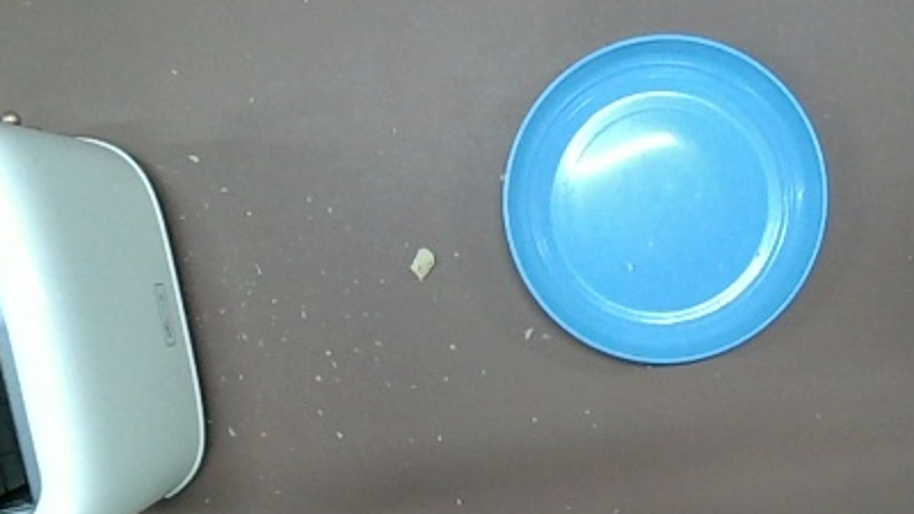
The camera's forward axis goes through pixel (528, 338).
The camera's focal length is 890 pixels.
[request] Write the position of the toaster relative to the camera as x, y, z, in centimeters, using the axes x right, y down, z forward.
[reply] (-23.6, -4.4, 40.4)
